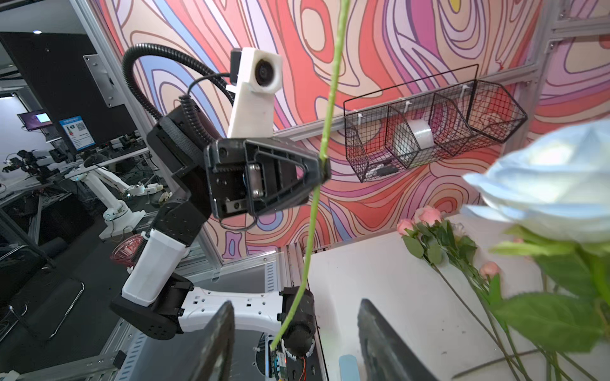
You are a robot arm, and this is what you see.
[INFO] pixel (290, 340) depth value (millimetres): 410
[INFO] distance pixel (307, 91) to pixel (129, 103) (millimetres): 421
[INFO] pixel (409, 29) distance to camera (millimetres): 515
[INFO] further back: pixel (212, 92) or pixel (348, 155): pixel (348, 155)
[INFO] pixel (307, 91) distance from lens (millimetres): 551
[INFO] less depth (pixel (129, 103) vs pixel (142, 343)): pixel (129, 103)
